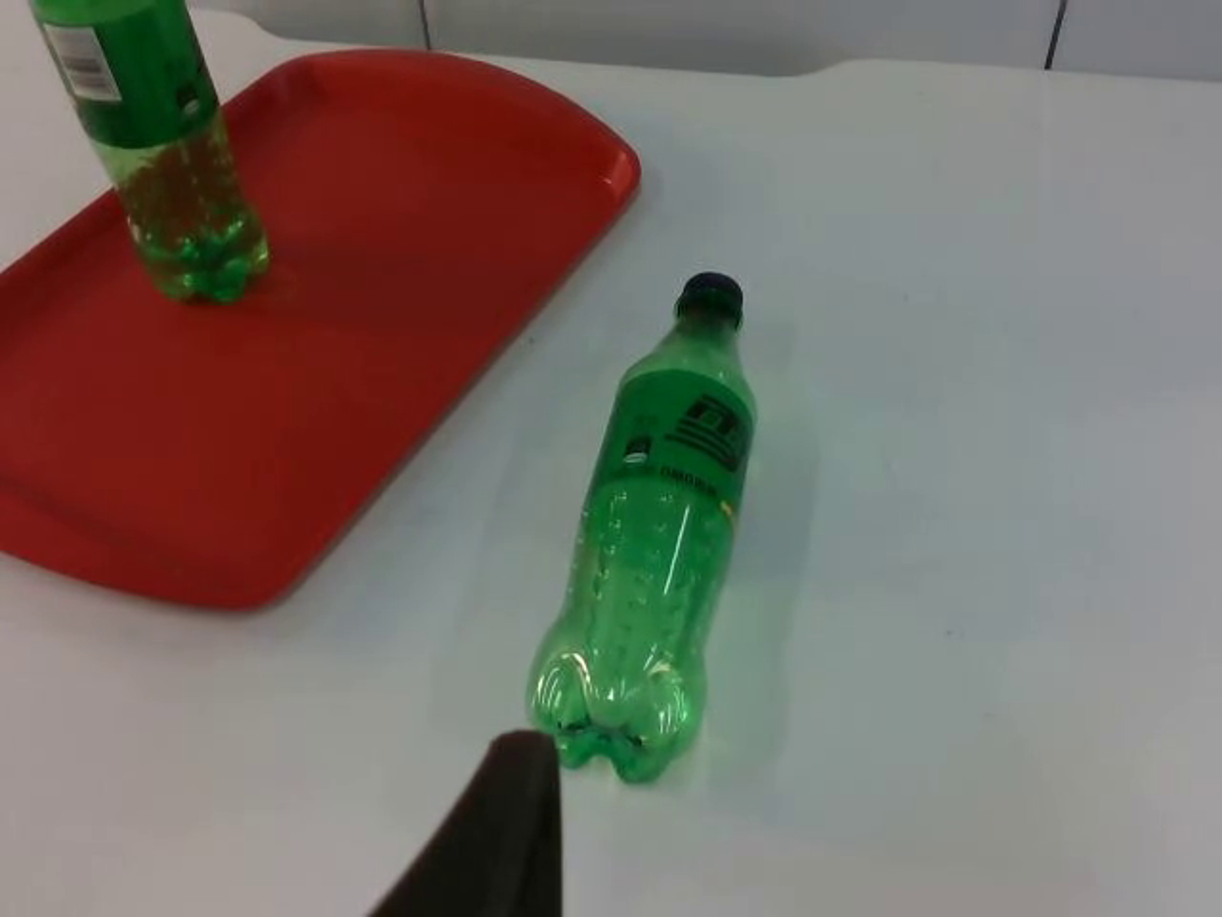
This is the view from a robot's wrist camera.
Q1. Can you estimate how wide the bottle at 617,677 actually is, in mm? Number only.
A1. 57

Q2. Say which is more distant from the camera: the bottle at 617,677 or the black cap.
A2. black cap

